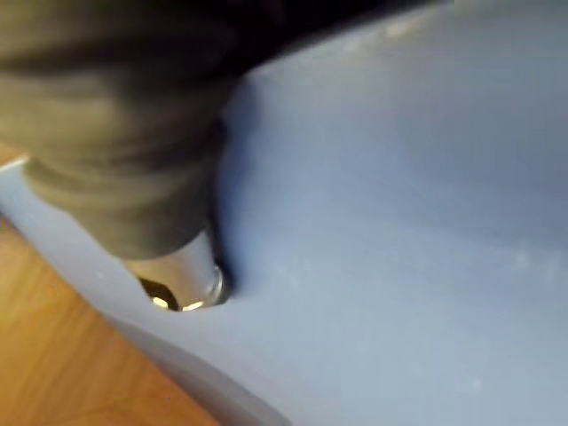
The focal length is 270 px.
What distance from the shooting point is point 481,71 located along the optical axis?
0.045m

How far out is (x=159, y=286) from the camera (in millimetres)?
91

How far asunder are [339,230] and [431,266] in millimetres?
24

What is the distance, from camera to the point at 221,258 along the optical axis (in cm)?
10.1

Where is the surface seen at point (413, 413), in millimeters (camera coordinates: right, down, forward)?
(51, 70, 99)

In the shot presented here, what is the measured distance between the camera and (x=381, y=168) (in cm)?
5.8

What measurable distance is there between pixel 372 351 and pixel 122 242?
85 mm

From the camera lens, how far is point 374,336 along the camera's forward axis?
0.086 meters

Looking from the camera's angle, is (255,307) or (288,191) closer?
(288,191)

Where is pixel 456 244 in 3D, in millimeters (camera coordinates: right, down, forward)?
(40, 5, 60)

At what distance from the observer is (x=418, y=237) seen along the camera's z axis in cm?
6.3

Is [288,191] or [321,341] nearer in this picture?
[288,191]

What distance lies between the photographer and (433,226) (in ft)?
0.197

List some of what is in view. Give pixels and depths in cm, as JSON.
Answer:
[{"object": "large blue plastic folder", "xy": [399, 223], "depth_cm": 6.3}]

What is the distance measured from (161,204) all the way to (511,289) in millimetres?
86

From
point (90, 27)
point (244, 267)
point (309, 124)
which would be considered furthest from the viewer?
point (244, 267)

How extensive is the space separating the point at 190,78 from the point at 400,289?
7.1 centimetres

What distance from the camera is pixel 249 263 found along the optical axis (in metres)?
0.096
